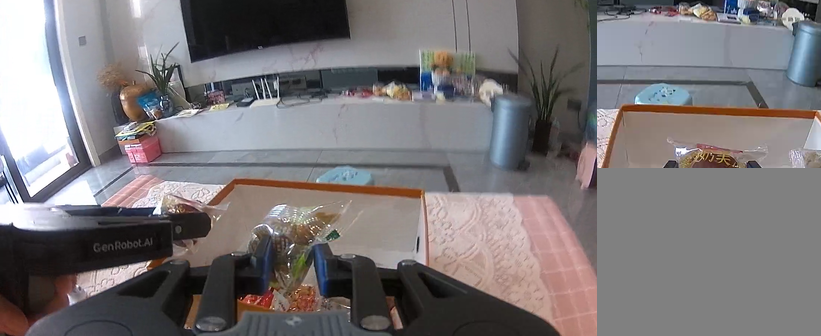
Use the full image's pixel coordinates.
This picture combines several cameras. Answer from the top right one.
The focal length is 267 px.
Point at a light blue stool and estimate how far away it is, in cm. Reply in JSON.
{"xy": [664, 94], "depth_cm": 110.6}
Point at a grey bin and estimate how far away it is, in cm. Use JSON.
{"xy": [809, 53], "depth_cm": 155.7}
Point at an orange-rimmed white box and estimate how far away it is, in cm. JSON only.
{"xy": [714, 112], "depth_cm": 36.3}
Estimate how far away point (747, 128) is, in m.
0.382
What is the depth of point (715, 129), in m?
0.377
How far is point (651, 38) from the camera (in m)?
1.569
